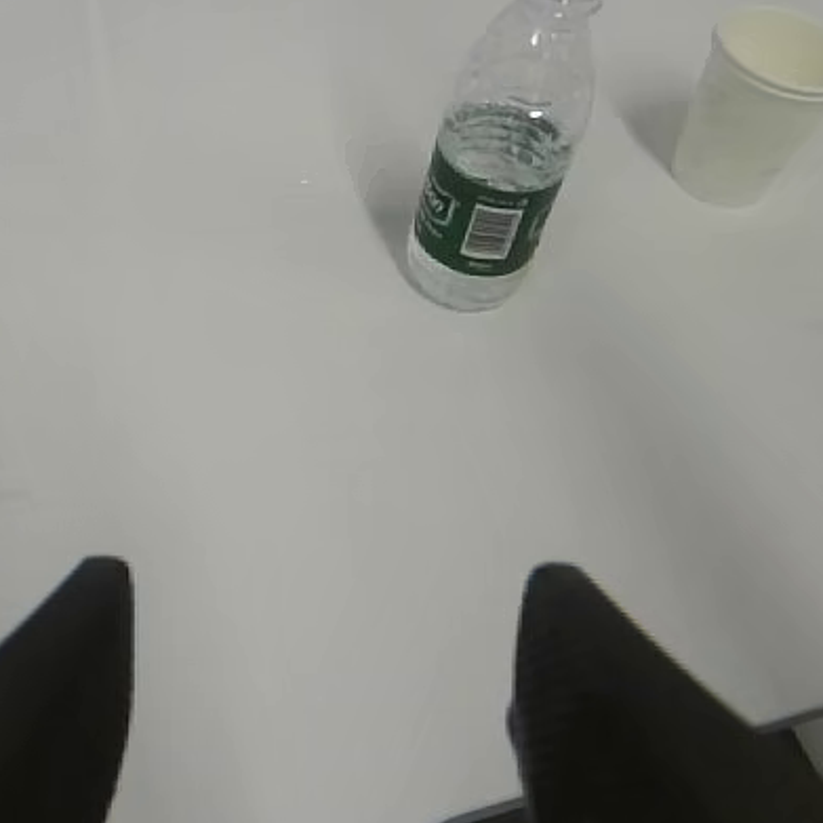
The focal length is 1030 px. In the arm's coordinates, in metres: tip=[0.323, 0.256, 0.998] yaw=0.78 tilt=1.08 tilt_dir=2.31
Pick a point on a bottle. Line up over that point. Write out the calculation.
Bottle: pixel (516, 118)
Going straight down, the gripper lands: below the image
Error right in the image: about 0.084 m
Error up in the image: about 0.276 m
Image right, in the arm's axes = (cos(yaw), sin(yaw)) = (cos(0.78), sin(0.78)) = (0.711, 0.703)
Image up, in the arm's axes = (-sin(yaw), cos(yaw)) = (-0.703, 0.711)
Move = error right * image right + error up * image up = 0.084 * (0.711, 0.703) + 0.276 * (-0.703, 0.711) = (-0.134, 0.255) m
Target = tip + move = (0.323, 0.256) + (-0.134, 0.255) = (0.189, 0.511) m
Length of the move = sqrt((-0.134)^2 + 0.255^2) = 0.288 m
Lined up already (within 0.02 m)? 0.288 >= 0.02, so no
